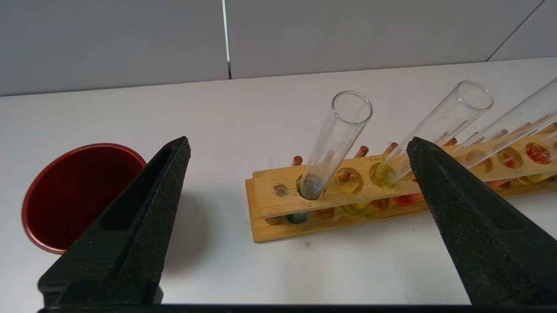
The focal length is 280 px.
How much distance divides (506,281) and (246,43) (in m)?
0.33

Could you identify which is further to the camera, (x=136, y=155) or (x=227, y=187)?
(x=227, y=187)

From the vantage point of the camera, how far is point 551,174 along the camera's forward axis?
0.927 ft

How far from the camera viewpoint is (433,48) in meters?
0.40

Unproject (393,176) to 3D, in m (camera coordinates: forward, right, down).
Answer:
(0.205, 0.086, 0.016)

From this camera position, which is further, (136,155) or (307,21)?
(307,21)

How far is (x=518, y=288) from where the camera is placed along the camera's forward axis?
0.07 meters

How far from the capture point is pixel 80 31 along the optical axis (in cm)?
28.5

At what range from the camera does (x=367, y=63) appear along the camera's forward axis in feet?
1.33

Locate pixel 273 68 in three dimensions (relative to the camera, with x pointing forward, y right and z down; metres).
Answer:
(0.381, -0.004, -0.117)

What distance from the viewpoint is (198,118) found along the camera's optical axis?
34.9 centimetres

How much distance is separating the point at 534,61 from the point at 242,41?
1.600 ft

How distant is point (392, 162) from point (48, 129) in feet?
1.22

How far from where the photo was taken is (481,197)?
88 mm

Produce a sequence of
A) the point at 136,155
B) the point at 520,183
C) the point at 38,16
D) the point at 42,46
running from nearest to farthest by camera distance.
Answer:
the point at 136,155 < the point at 38,16 < the point at 42,46 < the point at 520,183

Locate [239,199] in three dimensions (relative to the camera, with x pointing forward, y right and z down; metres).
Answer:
(0.300, -0.038, 0.048)

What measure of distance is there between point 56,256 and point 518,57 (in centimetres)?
68.0

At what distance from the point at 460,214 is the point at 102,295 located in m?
0.10

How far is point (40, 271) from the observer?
0.814 ft

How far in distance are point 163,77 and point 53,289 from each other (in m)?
0.34

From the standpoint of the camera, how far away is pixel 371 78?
0.41 meters

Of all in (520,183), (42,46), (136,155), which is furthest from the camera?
(520,183)

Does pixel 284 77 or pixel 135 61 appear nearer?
pixel 135 61
